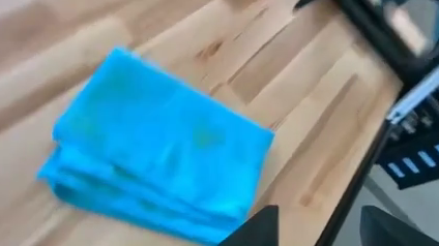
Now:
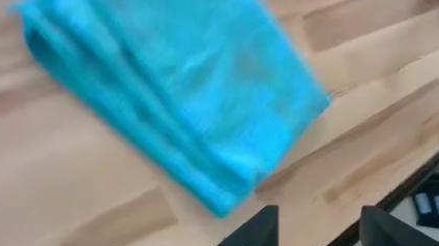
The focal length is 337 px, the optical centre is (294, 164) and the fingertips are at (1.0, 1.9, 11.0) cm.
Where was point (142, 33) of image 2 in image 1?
[123, 152]
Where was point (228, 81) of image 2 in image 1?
[193, 155]
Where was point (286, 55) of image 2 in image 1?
[227, 117]
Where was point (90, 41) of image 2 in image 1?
[94, 173]
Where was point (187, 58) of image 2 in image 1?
[160, 153]
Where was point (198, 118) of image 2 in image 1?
[184, 190]
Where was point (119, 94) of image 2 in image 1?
[125, 198]
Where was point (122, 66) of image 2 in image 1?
[120, 179]
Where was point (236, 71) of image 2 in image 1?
[196, 147]
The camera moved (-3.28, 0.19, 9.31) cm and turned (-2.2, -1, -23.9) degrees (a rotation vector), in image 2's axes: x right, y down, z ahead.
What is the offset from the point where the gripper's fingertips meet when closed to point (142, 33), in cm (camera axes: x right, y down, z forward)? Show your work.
Match in image 1: (123, 152)
Lens distortion: small
Without the rotation = (123, 152) rotated by (2.2, 1, 23.9) degrees = (151, 73)
Disparity in y = 73 - 33 = 40 px
Pixels from centre = 73 - 164 = -91 px
Depth = (focal length * move down - pixels from centre * move ahead) / disparity = (337 * 0.19 - (-91) * 9.31) / 40 = (64.03 - (-847.21)) / 40 = 911.24 / 40 = 22.8 cm
Right of the camera: about -10.4 cm
Down from the camera: about -9.0 cm
From the fingertips = (right, down, depth) - fingertips = (-10.4, -9.0, 22.8) - (1.0, 1.9, 11.0) = (-11.4, -10.9, 11.8) cm
Between the fingers? no
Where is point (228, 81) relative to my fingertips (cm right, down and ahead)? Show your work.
Match in image 1: (193, 155)
Lens distortion: small
Without the rotation = (193, 155) rotated by (2.2, 1, 23.9) degrees = (214, 104)
Disparity in y = 104 - 81 = 23 px
Pixels from centre = 104 - 164 = -60 px
Depth = (focal length * move down - pixels from centre * move ahead) / disparity = (337 * 0.19 - (-60) * 9.31) / 23 = (64.03 - (-558.6)) / 23 = 622.63 / 23 = 27.1 cm
Right of the camera = (x - centre x) * depth / focal length = (228 - 294) * 27.1 / 337 = -5.3 cm
Down from the camera = (y - centre y) * depth / focal length = (81 - 164) * 27.1 / 337 = -6.7 cm
From the fingertips = (right, down, depth) - fingertips = (-5.3, -6.7, 27.1) - (1.0, 1.9, 11.0) = (-6.3, -8.6, 16.1) cm
Between the fingers? no
